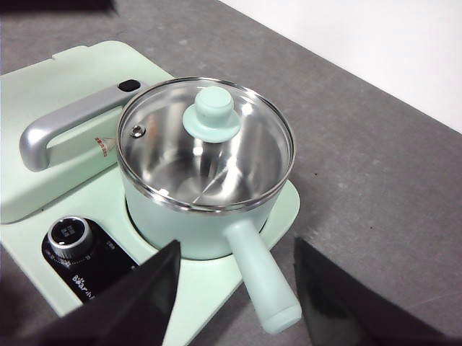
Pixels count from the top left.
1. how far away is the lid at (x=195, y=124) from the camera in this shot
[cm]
26.8 centimetres
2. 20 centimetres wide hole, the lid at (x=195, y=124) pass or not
yep
